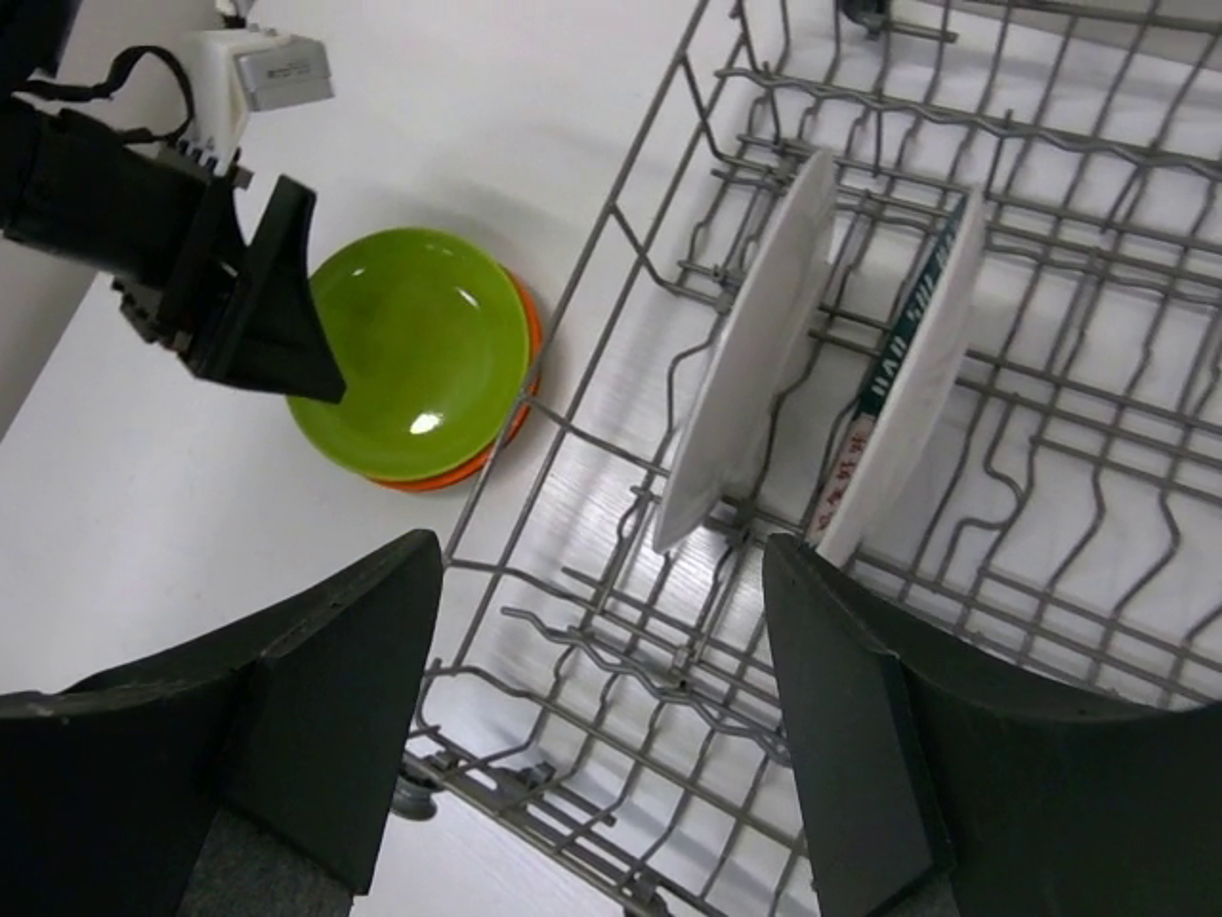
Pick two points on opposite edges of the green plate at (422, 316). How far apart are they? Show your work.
Physical size: about 15.1 cm
Edge pixels: (390, 478), (436, 232)
Apparent size = sqrt((436 - 390)^2 + (478 - 232)^2) = 250 px
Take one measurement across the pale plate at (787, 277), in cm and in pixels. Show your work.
Physical size: about 15.0 cm
Edge pixels: (678, 541), (832, 164)
Apparent size = sqrt((832 - 678)^2 + (541 - 164)^2) = 407 px
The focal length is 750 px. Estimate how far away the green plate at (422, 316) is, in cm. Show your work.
Depth = focal length * physical size / apparent size = 750 * 15.1 / 250 = 45.3 cm
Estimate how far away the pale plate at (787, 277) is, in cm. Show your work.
Depth = focal length * physical size / apparent size = 750 * 15.0 / 407 = 27.6 cm
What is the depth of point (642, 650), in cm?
39.9
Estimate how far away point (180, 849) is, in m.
0.07
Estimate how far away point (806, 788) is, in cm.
11.2
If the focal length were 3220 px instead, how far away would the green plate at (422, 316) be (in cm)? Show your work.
Depth = focal length * physical size / apparent size = 3220 * 15.1 / 250 = 194.5 cm
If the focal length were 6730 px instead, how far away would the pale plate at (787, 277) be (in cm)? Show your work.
Depth = focal length * physical size / apparent size = 6730 * 15.0 / 407 = 248.0 cm
